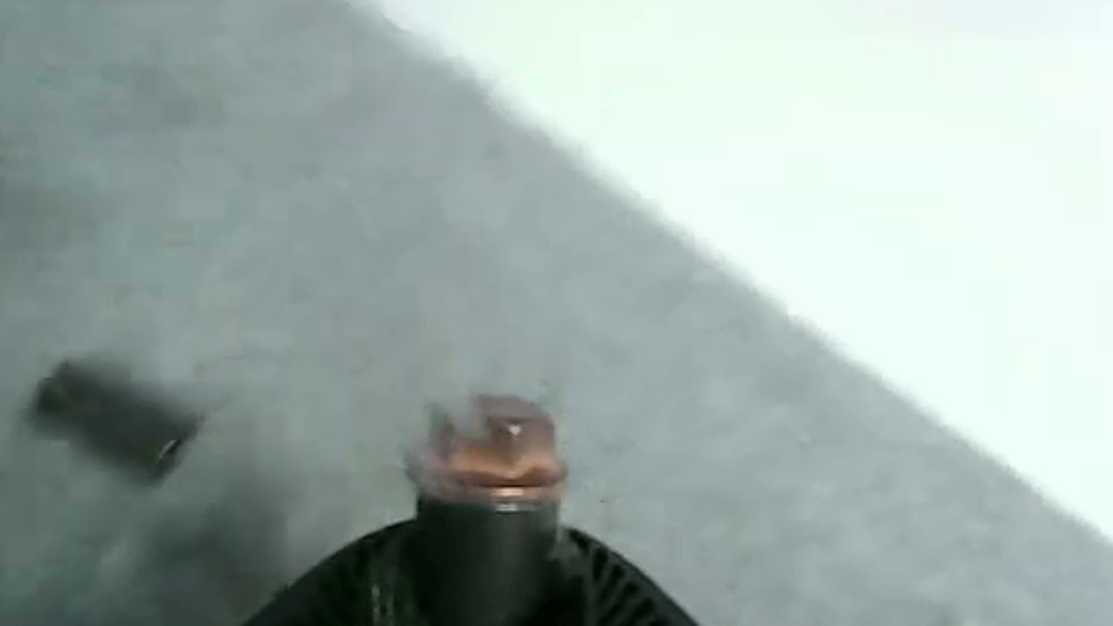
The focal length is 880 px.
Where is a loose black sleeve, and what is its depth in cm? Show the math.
Location: (112, 417)
Edge pixels: (45, 378), (182, 450)
Apparent span = √((182 - 45)² + (450 - 378)²) = 155 px
Actual span ≈ 3.6 cm
Depth = focal length × actual span / apparent span = 880 × 3.6 / 155 = 20.4 cm
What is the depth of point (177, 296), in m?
0.264
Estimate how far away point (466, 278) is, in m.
0.337
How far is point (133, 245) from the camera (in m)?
0.271
